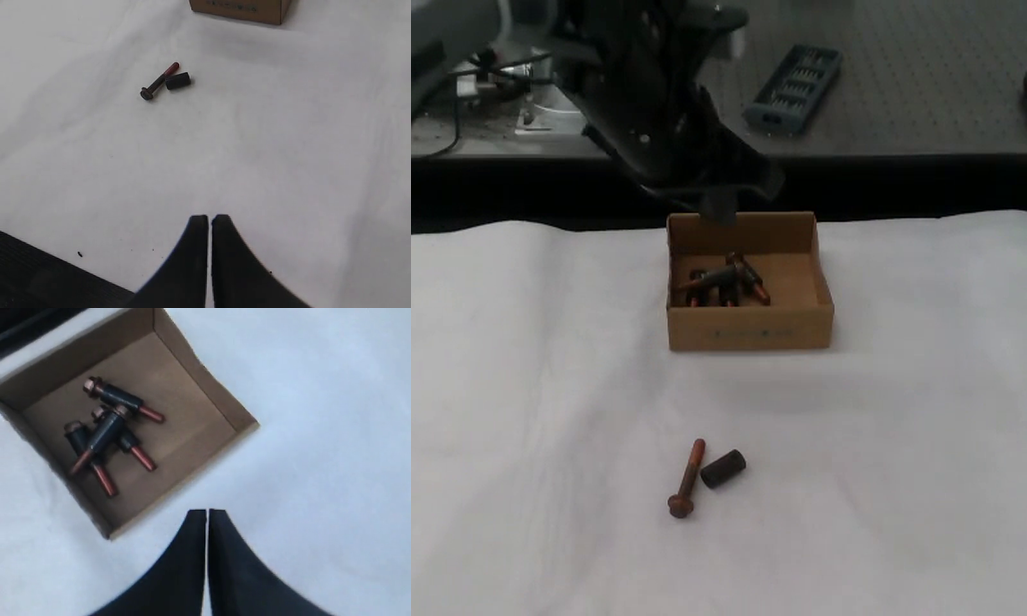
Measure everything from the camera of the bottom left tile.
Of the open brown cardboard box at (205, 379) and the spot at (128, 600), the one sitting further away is the open brown cardboard box at (205, 379).
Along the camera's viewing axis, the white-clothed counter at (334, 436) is 31.5 centimetres out.
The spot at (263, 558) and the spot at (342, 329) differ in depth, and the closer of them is the spot at (263, 558).
